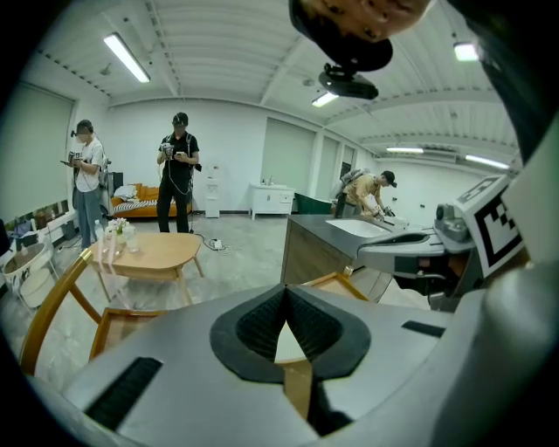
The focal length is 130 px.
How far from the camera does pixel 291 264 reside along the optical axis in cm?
78.2

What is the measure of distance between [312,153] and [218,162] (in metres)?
2.539

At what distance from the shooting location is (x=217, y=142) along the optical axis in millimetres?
2442

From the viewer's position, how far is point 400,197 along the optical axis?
12.637 ft

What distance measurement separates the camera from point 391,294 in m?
1.103

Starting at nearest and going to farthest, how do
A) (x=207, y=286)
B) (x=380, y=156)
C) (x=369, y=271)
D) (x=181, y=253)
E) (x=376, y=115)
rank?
(x=369, y=271)
(x=181, y=253)
(x=207, y=286)
(x=376, y=115)
(x=380, y=156)

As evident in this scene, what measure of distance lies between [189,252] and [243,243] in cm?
113.1

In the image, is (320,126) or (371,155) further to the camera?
(371,155)

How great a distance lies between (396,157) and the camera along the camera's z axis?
3.606 meters

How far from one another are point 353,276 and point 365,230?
0.508m

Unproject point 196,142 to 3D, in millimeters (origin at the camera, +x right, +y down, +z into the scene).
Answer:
(-1066, -974, 1304)

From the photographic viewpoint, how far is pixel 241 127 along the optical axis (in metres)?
2.511

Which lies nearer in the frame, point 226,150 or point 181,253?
point 181,253

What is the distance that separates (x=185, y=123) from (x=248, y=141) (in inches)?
72.32

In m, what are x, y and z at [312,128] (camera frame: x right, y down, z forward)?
(0.805, -2.590, 3.176)

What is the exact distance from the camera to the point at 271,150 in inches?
119.97

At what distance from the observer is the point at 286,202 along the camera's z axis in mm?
3131

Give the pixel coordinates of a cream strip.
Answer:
(290, 347)
